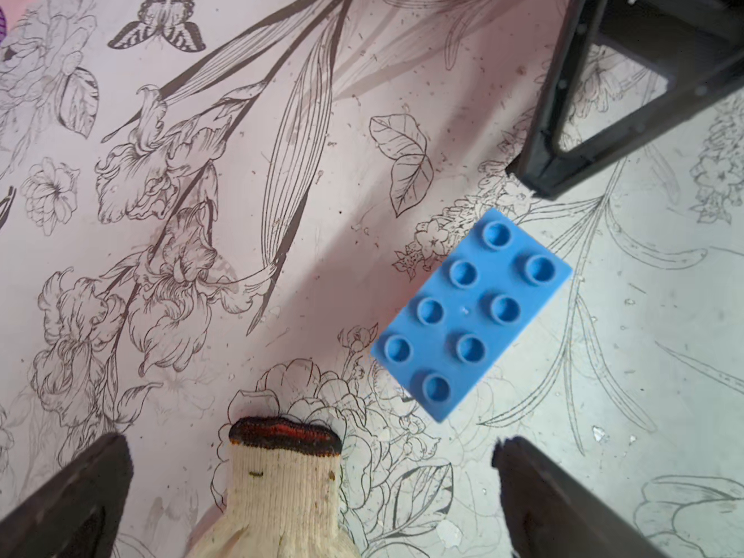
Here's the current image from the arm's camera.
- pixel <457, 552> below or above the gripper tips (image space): Below
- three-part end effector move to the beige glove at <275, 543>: Left by 1 inch, then down by 6 inches, then forward by 2 inches
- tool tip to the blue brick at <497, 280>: 3 inches
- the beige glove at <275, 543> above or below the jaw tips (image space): Below
